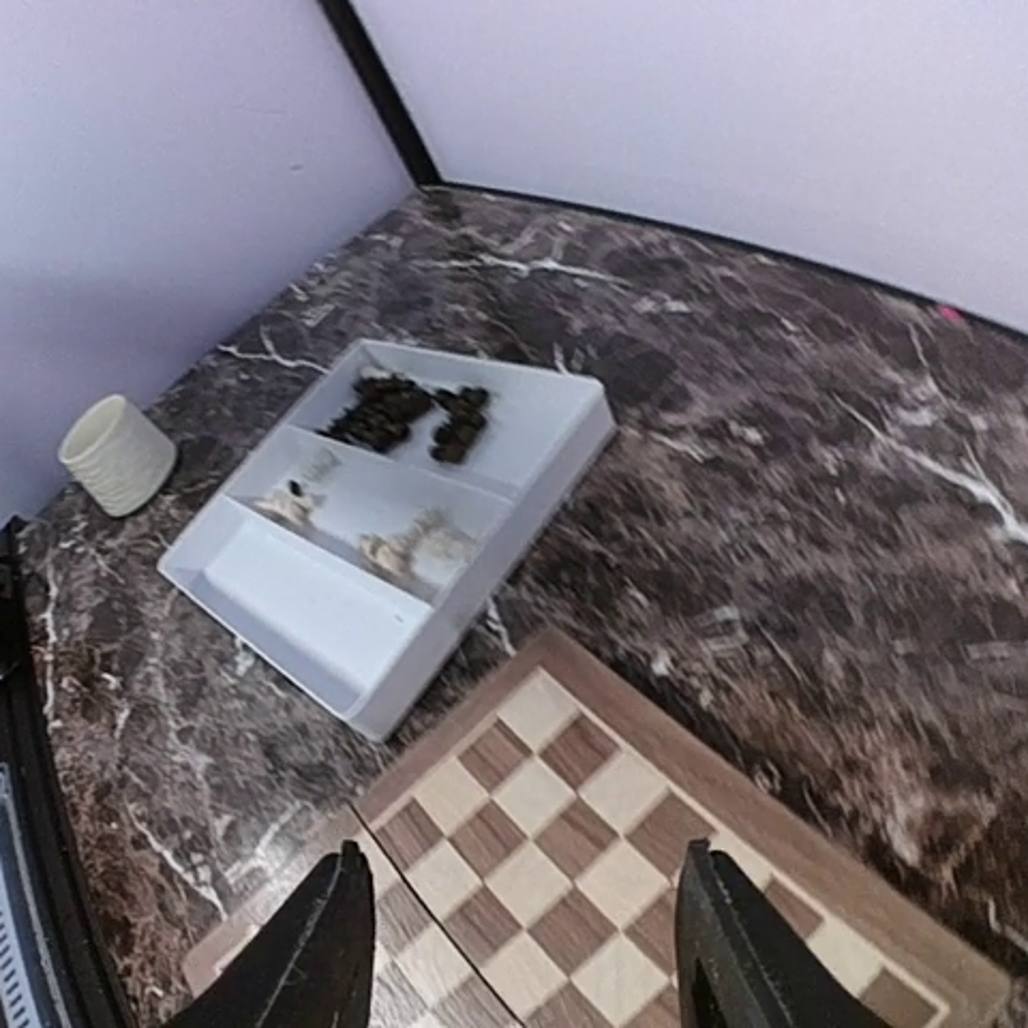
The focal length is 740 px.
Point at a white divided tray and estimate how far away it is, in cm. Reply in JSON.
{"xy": [358, 637], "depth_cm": 45.6}
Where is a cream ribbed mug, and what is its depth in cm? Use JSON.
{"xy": [116, 450], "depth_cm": 62.7}
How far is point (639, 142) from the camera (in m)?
0.612
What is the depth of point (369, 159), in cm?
91.1
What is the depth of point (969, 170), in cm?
38.0
